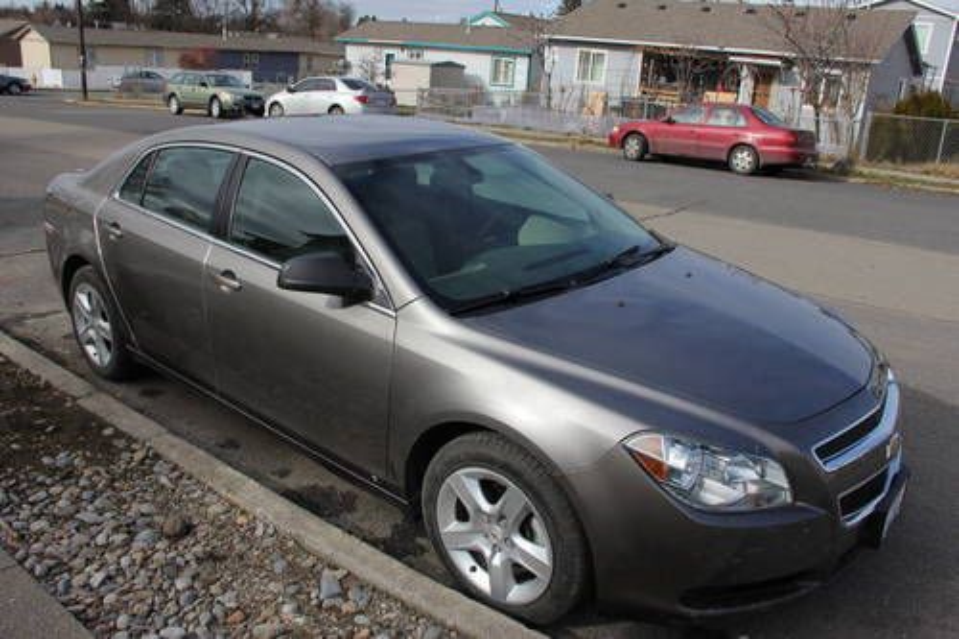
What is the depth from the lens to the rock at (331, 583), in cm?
310.0
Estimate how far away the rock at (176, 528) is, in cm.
346.8
